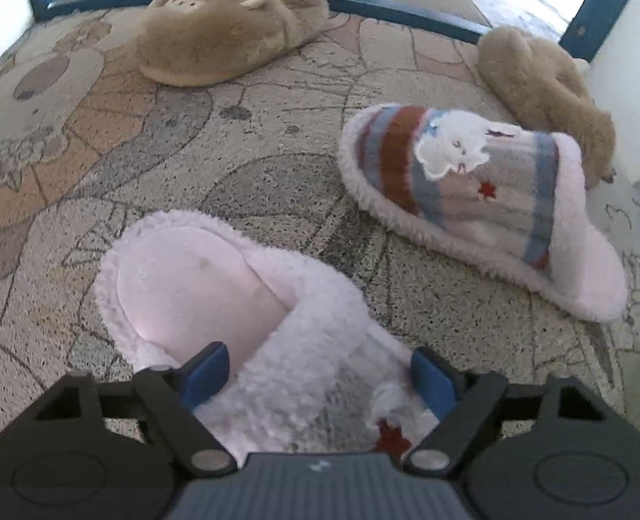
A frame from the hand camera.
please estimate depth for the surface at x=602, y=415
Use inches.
2.4 in.
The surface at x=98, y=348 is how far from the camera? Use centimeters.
19.4 cm.
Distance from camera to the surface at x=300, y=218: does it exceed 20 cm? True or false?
True.
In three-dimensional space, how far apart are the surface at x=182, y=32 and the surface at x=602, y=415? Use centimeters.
34.1 cm.
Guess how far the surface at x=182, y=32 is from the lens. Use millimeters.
250 mm.
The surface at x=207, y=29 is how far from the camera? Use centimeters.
25.5 cm.
